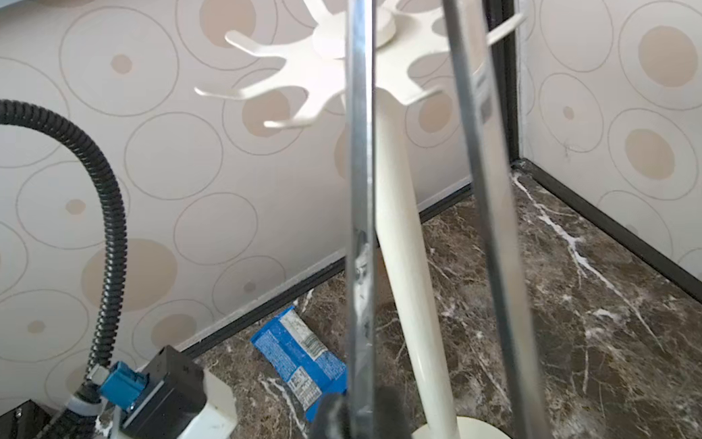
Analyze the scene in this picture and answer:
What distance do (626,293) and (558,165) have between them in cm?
20.2

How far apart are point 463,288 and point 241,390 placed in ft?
0.907

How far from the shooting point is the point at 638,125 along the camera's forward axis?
1.587ft

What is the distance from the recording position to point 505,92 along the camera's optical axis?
632 mm

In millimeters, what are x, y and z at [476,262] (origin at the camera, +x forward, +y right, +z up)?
(573, 156, -46)

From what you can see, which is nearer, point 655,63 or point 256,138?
point 655,63

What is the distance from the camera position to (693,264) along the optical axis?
508 mm

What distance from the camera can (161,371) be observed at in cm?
22.7

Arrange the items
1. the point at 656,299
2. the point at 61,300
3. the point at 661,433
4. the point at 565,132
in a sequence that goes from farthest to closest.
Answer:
the point at 565,132
the point at 61,300
the point at 656,299
the point at 661,433

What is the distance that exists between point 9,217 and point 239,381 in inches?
11.51

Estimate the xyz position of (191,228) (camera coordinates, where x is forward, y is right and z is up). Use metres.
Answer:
(0.572, -0.198, -0.007)

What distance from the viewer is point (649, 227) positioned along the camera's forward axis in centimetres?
54.1

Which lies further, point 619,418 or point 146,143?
point 146,143

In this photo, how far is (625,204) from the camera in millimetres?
557

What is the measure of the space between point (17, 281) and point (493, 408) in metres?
0.517

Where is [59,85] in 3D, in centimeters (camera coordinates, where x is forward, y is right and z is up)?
(42.5, -27.8, 12.1)

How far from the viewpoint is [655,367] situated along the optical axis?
17.49 inches

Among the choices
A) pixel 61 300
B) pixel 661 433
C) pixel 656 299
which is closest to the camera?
pixel 661 433

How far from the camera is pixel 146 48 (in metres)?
0.437

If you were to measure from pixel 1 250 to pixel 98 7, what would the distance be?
0.862ft

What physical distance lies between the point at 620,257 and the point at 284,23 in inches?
17.92

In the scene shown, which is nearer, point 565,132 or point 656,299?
point 656,299

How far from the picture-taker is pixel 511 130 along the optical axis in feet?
2.217
